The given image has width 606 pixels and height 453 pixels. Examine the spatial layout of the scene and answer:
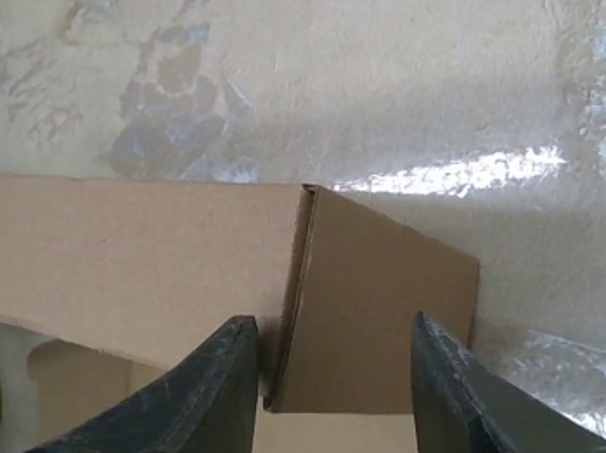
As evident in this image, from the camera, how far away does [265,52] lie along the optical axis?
0.915 ft

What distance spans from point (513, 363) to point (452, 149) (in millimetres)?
73

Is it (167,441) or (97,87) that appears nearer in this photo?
(167,441)

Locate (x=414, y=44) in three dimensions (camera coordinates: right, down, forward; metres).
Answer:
(0.039, -0.063, 0.235)

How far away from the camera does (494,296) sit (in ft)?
0.713

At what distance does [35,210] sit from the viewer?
0.702 ft

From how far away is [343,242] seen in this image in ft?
0.527

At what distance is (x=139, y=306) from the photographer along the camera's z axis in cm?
17.3

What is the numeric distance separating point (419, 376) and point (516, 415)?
0.043m

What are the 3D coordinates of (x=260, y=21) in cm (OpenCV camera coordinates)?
(-1.7, -8.3, 28.1)

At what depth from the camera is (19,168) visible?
15.80 inches

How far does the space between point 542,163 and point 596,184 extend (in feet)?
0.058

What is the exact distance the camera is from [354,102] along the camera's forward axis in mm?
252

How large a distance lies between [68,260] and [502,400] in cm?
14.0

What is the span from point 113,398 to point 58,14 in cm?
20.4

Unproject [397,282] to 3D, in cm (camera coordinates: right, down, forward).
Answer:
(2.5, 1.5, 18.0)

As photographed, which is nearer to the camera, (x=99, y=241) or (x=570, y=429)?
(x=570, y=429)

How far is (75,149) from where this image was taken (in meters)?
0.365

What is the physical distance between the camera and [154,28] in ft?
1.060

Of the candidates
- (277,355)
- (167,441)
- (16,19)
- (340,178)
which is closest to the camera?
(167,441)

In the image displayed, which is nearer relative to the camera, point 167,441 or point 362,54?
point 167,441

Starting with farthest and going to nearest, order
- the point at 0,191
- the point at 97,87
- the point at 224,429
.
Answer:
the point at 97,87 > the point at 0,191 > the point at 224,429

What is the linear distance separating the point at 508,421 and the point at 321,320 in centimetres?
7.2
